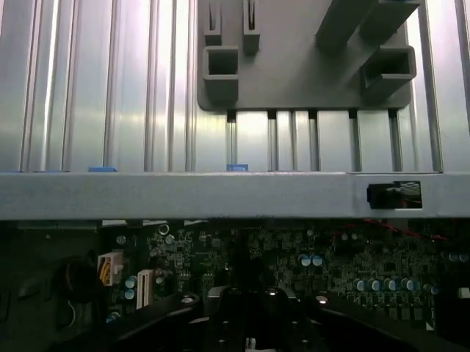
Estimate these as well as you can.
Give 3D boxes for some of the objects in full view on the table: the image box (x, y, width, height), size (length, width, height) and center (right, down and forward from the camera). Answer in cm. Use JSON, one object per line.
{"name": "gray plastic fixture", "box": [203, 46, 36, 57], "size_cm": [3.5, 3.0, 4.3], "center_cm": [-1.2, -8.9, 26.3]}
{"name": "gray plastic fixture", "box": [360, 46, 56, 59], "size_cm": [3.5, 3.3, 4.7], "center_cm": [13.6, -9.1, 26.6]}

